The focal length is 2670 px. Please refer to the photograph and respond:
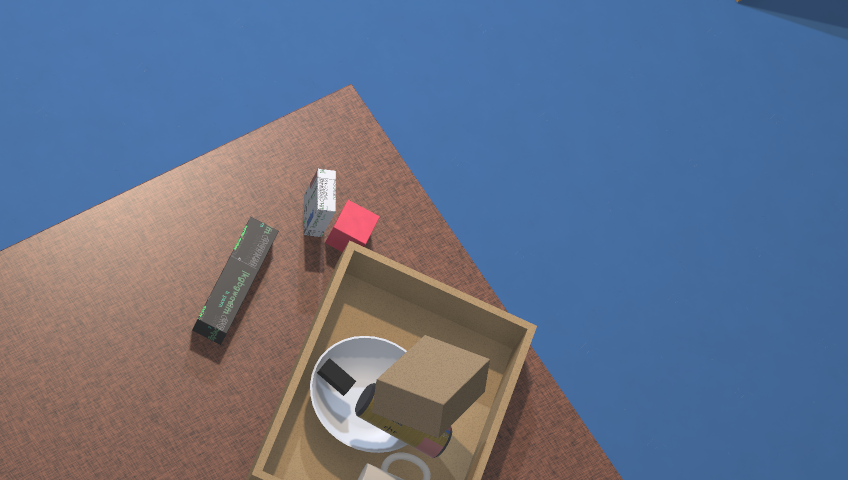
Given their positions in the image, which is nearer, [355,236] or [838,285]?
[355,236]

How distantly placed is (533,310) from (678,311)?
0.974 feet

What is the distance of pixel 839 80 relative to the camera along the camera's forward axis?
18.063 feet

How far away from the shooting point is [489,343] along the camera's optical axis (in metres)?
3.933

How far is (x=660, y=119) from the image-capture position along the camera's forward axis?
5.339 m

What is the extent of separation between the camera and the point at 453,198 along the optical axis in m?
5.125

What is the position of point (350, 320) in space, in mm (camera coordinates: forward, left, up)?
(3886, 107, -117)

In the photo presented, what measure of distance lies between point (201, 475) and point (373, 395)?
0.264 meters

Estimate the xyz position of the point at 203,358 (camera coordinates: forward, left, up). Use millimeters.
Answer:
(3798, 313, -168)

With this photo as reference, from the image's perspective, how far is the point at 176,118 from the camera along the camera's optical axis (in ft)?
16.516

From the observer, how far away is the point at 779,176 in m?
5.358

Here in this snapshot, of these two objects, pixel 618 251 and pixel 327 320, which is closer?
pixel 327 320

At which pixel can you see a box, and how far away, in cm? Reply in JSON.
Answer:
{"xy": [430, 386], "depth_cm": 369.0}

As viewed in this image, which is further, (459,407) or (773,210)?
(773,210)

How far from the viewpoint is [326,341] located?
386.1cm

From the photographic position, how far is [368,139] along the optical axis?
158.77 inches

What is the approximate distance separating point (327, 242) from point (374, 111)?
125.9 centimetres

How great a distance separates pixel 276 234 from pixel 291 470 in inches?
13.88
